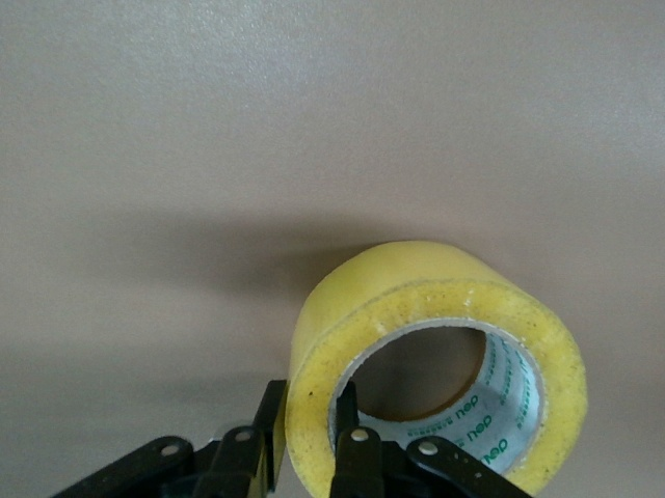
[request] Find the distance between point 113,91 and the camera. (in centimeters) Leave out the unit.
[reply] 14.2
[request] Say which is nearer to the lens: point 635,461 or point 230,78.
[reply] point 230,78
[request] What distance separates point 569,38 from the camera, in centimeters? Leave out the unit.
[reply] 15.9
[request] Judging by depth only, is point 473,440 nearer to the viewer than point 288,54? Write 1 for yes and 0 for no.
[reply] 0
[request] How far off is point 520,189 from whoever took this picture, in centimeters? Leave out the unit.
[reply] 17.3
